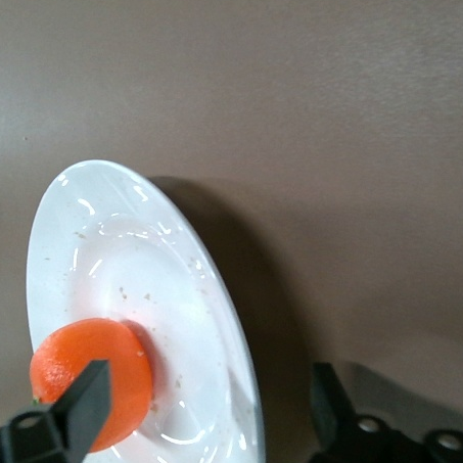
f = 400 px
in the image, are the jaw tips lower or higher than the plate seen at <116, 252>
lower
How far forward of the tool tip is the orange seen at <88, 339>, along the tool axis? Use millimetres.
47 millimetres
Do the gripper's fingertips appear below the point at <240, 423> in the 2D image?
no
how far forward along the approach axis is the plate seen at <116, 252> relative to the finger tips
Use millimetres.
72 millimetres
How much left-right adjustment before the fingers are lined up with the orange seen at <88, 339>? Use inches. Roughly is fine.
left by 3 inches
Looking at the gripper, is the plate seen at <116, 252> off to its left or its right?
left
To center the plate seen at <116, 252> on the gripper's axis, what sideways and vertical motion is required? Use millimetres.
left by 61 millimetres and up by 39 millimetres
